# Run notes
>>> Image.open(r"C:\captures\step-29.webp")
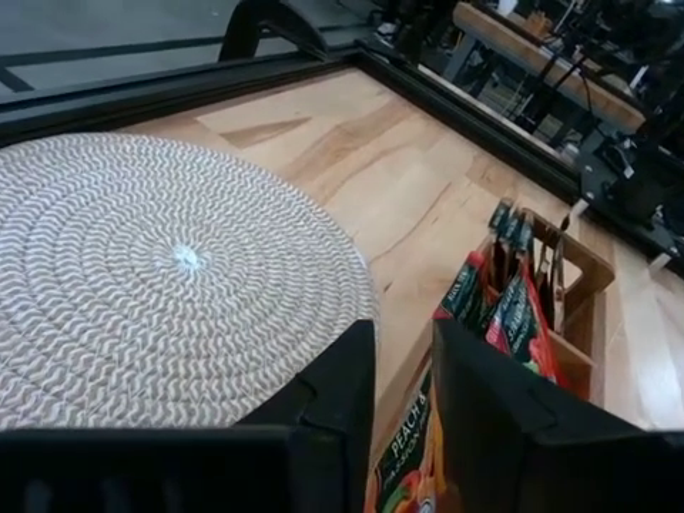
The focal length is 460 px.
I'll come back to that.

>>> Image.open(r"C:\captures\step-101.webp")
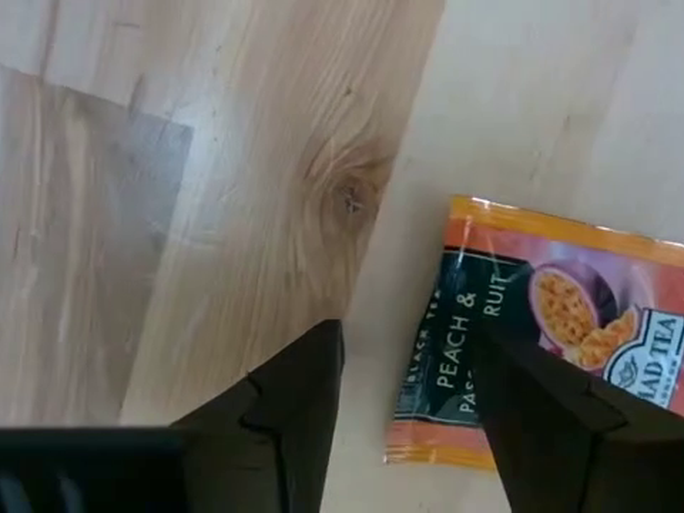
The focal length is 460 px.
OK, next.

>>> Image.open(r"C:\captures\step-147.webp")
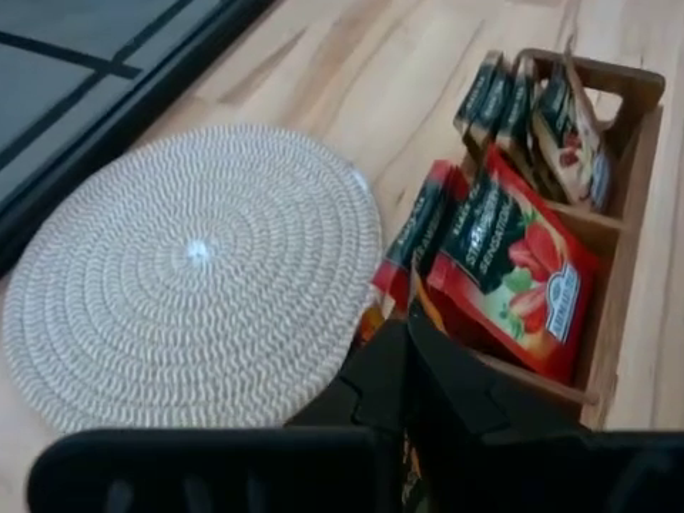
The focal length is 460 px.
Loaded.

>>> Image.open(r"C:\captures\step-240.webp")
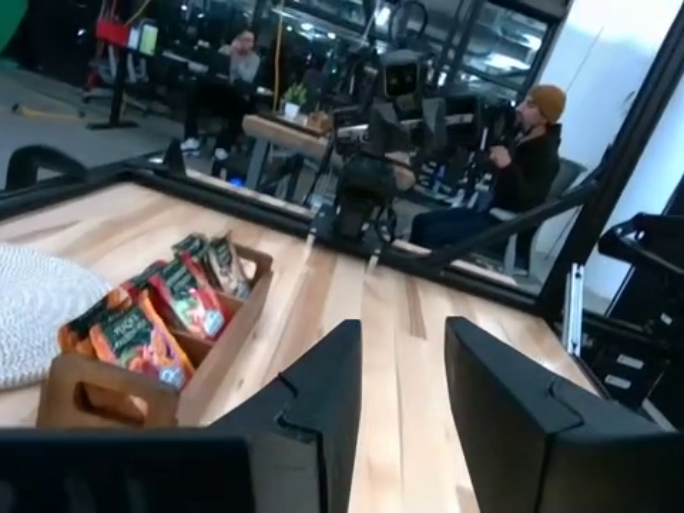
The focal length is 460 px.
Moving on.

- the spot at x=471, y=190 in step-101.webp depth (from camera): 4 inches.
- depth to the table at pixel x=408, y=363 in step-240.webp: 19 inches.
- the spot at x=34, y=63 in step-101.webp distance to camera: 3 inches.
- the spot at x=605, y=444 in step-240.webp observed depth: 2 inches.
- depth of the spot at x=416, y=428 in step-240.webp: 16 inches.
